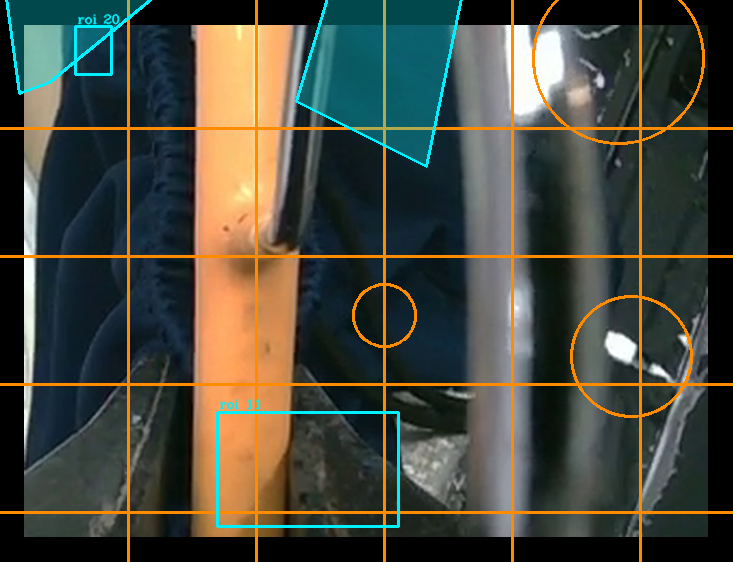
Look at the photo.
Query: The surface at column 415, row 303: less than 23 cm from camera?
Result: no
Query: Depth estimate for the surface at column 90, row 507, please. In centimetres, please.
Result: roughly 8.2 cm
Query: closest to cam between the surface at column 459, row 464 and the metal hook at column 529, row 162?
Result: the metal hook at column 529, row 162
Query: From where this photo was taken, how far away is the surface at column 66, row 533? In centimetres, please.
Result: roughly 7.5 cm
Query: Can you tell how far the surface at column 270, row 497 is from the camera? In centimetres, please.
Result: roughly 11.3 cm
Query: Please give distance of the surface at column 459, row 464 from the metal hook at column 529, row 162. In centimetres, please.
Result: roughly 37.2 cm
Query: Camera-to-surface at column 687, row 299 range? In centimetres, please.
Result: roughly 44.8 cm
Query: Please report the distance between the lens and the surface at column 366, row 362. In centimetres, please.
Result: roughly 37.5 cm
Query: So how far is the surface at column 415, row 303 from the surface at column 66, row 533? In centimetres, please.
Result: roughly 32.5 cm
